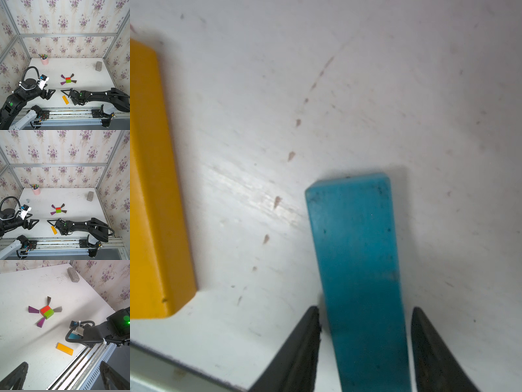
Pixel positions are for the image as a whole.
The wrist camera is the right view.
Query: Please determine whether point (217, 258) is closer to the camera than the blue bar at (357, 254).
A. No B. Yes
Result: A
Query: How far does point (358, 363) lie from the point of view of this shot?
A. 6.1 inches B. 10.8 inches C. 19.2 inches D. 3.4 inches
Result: D
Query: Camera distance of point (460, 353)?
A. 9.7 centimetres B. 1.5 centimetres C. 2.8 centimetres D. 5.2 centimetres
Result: A
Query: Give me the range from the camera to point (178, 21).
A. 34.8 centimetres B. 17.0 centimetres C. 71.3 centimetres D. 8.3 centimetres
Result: D
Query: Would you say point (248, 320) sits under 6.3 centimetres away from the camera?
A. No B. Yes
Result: A
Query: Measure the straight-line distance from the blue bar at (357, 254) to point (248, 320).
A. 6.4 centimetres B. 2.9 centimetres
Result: A
